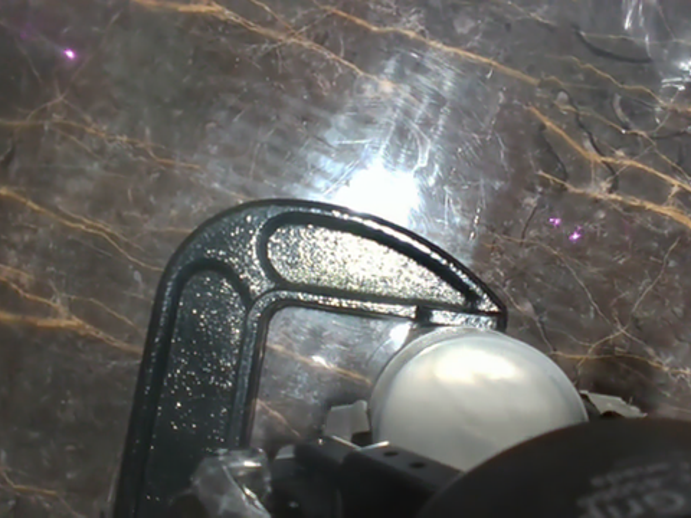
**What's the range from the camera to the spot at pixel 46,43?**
roughly 28.5 centimeters

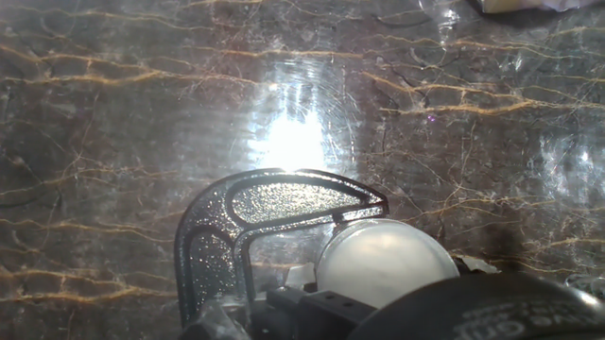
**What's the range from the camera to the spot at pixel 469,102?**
roughly 29.6 centimeters

